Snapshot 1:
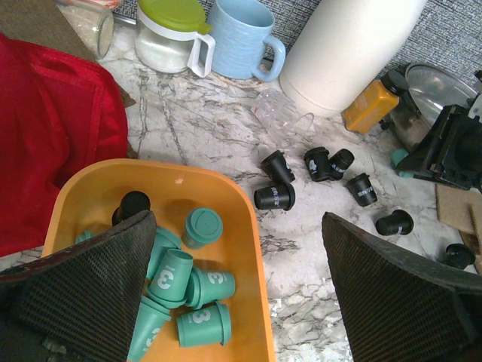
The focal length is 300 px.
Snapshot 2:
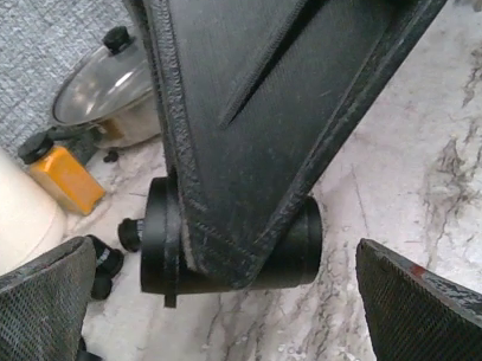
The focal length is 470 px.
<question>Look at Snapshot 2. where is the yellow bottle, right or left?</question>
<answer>left</answer>
